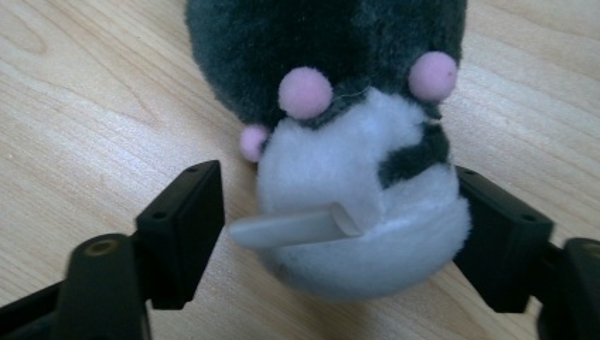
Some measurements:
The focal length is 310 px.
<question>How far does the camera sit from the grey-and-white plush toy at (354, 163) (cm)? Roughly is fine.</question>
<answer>That's 5 cm.</answer>
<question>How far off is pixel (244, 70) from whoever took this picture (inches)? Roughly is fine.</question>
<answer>Somewhere near 3 in.</answer>
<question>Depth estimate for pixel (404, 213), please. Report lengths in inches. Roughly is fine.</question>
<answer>It's about 2 in away.</answer>
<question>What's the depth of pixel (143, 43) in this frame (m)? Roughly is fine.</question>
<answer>It's 0.11 m away.</answer>
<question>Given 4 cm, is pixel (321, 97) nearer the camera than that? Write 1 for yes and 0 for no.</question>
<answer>0</answer>
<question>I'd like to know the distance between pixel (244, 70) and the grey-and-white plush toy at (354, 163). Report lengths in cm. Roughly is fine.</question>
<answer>Best guess: 3 cm.</answer>
